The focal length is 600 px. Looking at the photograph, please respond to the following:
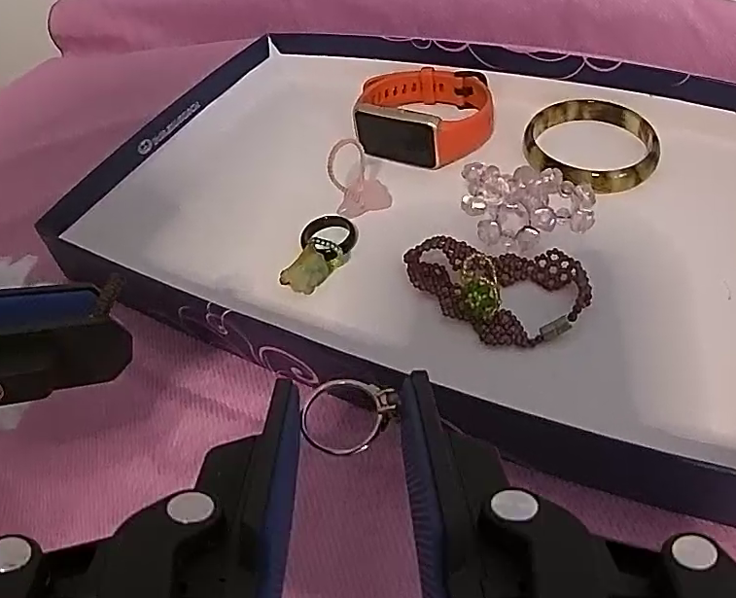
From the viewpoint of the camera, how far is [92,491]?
0.582ft

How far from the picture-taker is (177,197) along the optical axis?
277 mm

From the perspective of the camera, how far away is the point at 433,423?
0.338 feet

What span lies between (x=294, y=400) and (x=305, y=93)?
249 mm

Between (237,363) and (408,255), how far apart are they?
7.2 centimetres

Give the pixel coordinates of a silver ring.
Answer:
(339,420)

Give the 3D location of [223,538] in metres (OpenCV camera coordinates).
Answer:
(-0.020, 0.034, 0.078)

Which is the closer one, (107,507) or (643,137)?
(107,507)

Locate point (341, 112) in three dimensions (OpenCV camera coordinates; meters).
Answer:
(-0.013, -0.098, 0.301)

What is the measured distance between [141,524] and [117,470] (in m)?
0.122

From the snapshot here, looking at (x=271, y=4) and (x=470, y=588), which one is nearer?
(x=470, y=588)

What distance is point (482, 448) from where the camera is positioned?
0.324ft

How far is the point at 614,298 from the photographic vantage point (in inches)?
7.62

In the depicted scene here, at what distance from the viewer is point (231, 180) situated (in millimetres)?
279

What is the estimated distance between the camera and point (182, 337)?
0.217m

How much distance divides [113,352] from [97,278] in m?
0.097

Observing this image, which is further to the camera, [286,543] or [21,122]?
[21,122]

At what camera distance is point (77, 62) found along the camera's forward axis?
0.452 metres
